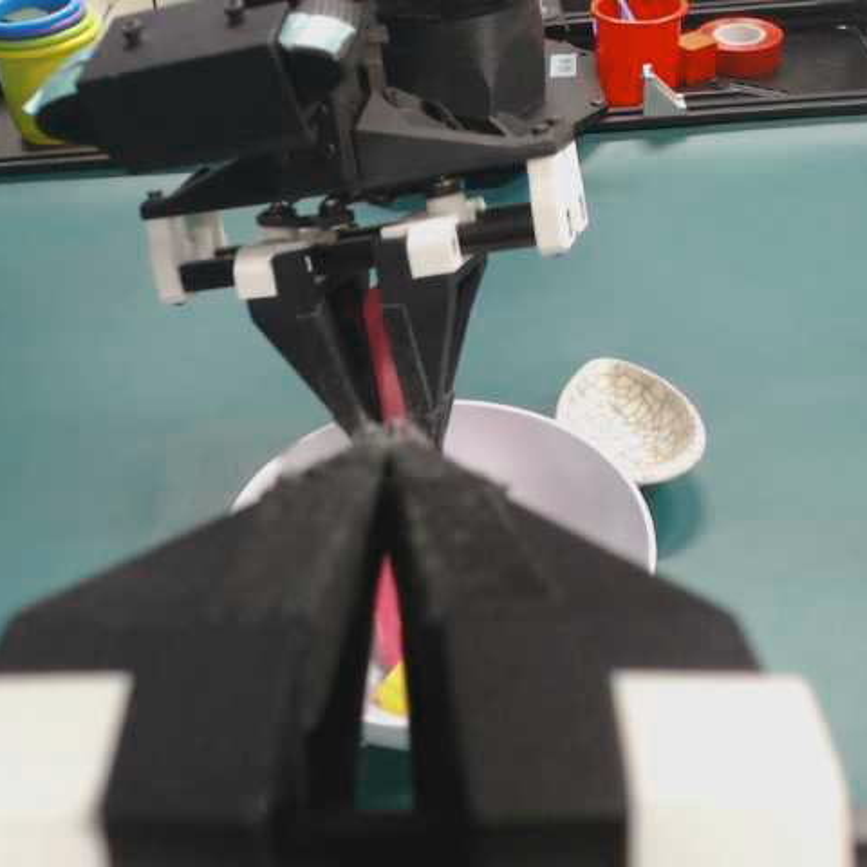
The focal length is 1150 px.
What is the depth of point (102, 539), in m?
0.494
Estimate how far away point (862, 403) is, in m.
0.515
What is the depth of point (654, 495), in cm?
48.5
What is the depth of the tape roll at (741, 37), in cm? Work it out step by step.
Actual size ≈ 4.3 cm
Edges: (717, 48), (783, 48)
Apparent size = 783 - 717 = 66 px
Distance from the camera = focal length * actual size / apparent size = 1150 * 4.3 / 66 = 74.9 cm
